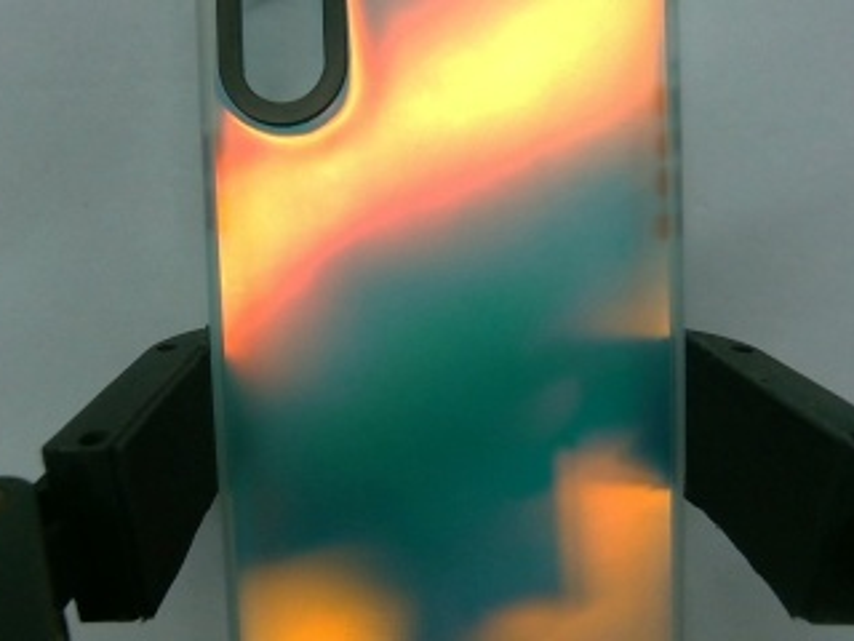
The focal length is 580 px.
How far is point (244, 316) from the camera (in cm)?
7.7
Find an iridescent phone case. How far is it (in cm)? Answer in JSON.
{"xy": [447, 332], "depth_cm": 7.8}
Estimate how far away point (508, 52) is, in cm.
7.6
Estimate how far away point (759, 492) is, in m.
0.08
